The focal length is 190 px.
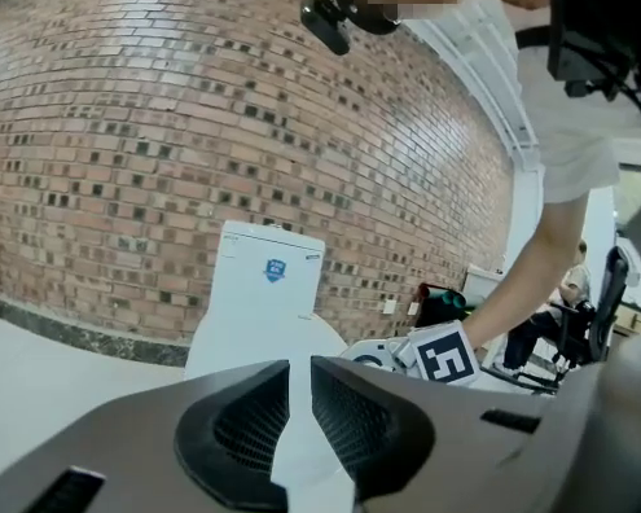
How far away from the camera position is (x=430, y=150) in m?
1.13

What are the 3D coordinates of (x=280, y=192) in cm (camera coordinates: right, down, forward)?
(-16.0, -26.3, 76.3)

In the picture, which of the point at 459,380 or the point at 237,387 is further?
the point at 459,380

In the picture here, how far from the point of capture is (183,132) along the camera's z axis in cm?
55.0

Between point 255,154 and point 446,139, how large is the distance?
4.464 feet

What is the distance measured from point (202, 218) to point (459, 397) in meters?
0.79

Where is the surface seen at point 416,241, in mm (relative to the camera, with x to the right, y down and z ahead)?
(606, -95, 1186)

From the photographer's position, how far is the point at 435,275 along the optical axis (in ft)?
4.47

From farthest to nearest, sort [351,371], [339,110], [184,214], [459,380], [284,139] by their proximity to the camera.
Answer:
[339,110]
[284,139]
[184,214]
[459,380]
[351,371]

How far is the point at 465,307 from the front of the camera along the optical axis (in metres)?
1.15

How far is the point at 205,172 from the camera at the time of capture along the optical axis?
620mm

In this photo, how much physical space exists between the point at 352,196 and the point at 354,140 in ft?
0.90

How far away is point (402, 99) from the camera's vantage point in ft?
3.17

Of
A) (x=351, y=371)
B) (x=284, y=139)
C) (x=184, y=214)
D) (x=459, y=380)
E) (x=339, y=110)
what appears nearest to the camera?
(x=351, y=371)

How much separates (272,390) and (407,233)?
3.941 feet

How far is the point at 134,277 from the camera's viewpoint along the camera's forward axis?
0.55 metres

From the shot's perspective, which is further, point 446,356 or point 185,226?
point 185,226

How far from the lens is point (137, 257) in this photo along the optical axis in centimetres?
55.3

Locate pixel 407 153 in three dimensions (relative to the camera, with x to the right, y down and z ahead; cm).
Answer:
(51.4, -60.0, 103.7)

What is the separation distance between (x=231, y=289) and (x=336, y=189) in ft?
2.04

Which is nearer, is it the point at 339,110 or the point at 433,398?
the point at 433,398

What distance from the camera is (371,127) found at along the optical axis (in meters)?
0.90

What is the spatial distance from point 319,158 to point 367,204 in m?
0.33
